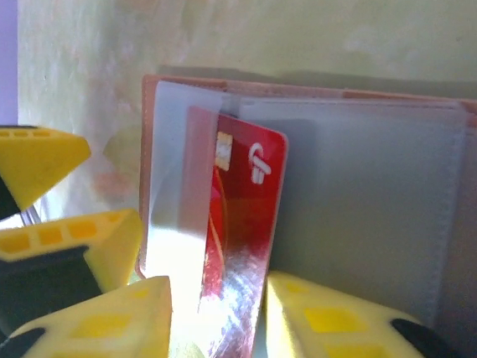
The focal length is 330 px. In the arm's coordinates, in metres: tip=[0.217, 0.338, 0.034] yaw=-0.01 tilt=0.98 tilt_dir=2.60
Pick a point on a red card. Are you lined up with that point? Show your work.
Red card: at (242, 185)
Spot straight below the gripper: (241, 280)
Error right in the image ≈ 0.003 m
Error up in the image ≈ 0.029 m
Image right, in the arm's axes = (cos(yaw), sin(yaw)) = (cos(-0.01), sin(-0.01)) = (1.000, -0.010)
Image up, in the arm's axes = (-sin(yaw), cos(yaw)) = (0.010, 1.000)
Move = error right × image right + error up × image up = 0.003 × (1.000, -0.010) + 0.029 × (0.010, 1.000) = (0.003, 0.029) m
Target = tip + move = (0.217, 0.338) + (0.003, 0.029) = (0.220, 0.367) m
Distance to move = √(0.003² + 0.029²) = 0.029 m
Lined up (within 0.02 m)? 0.029 ≥ 0.02, so no
